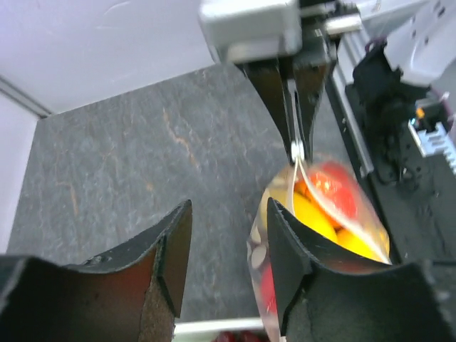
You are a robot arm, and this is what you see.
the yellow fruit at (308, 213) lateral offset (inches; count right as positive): 2.9
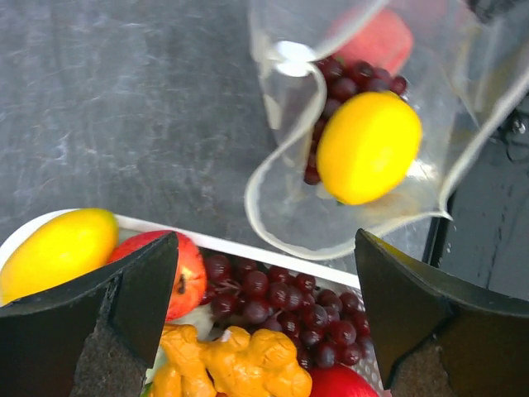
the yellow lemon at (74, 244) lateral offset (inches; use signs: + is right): -5.0
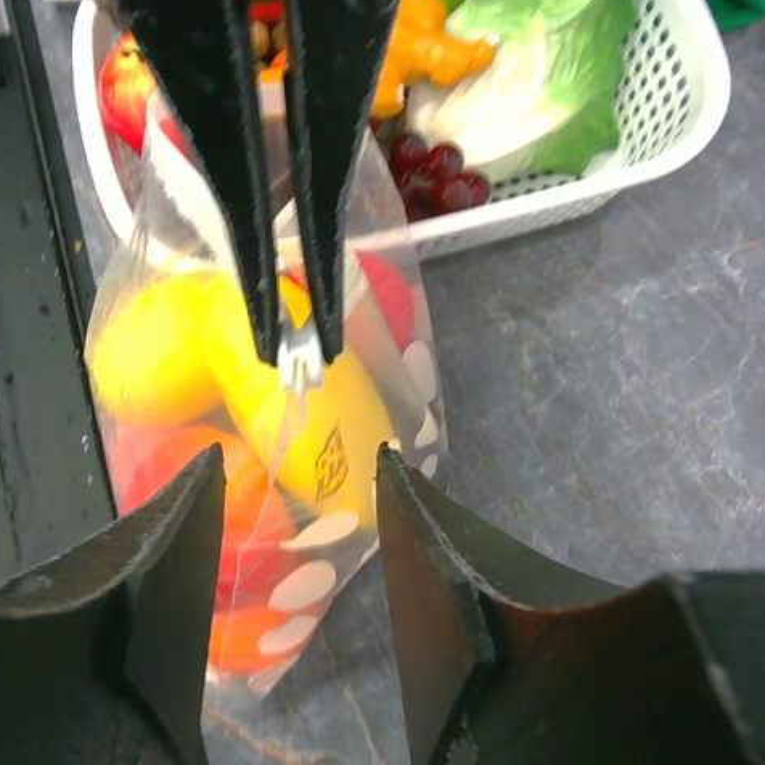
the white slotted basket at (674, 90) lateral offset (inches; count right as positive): 8.7
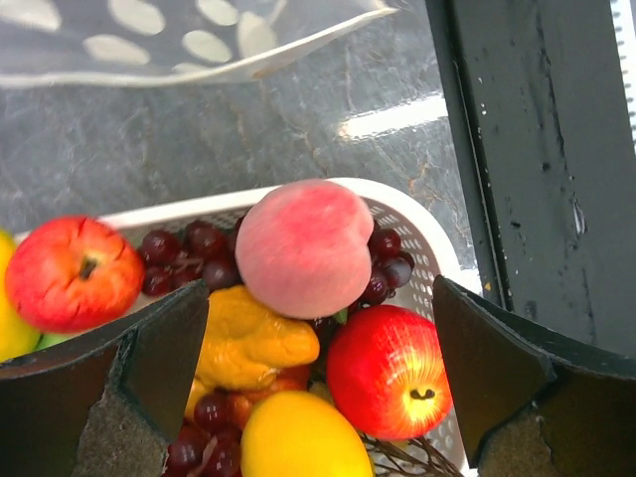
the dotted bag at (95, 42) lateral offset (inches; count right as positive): -7.4
